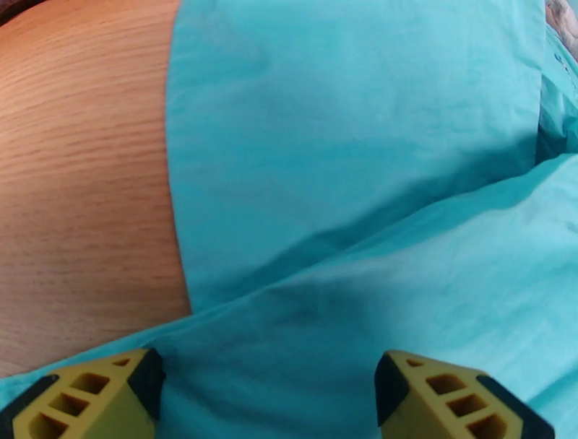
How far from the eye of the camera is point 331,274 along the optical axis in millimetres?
98

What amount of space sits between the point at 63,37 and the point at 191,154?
11.0cm

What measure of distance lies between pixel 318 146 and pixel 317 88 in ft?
0.08

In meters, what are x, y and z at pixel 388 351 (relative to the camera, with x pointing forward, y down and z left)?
(0.083, 0.041, -0.037)

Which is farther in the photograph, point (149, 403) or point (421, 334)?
point (421, 334)

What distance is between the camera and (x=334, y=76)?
11.1 centimetres

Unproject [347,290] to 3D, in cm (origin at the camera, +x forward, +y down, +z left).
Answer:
(9.9, 2.3, -2.6)

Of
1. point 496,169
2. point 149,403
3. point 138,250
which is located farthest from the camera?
point 496,169

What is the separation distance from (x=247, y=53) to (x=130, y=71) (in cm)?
5.1

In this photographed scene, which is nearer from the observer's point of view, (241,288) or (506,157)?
(241,288)

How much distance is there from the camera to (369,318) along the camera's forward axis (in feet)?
0.33

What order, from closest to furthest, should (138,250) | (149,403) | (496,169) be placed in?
(149,403)
(138,250)
(496,169)

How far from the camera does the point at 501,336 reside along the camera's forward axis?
0.11 meters

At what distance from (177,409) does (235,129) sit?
104mm

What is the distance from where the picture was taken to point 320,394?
95mm

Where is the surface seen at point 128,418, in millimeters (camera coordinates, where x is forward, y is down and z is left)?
(62, 53, 39)

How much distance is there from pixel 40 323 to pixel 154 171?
7.8 cm

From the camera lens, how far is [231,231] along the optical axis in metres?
0.10

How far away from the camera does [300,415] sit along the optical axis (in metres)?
0.09

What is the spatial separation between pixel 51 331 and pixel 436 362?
13.4cm

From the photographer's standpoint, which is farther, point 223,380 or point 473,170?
point 473,170

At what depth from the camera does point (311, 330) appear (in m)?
0.10

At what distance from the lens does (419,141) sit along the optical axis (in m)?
0.11
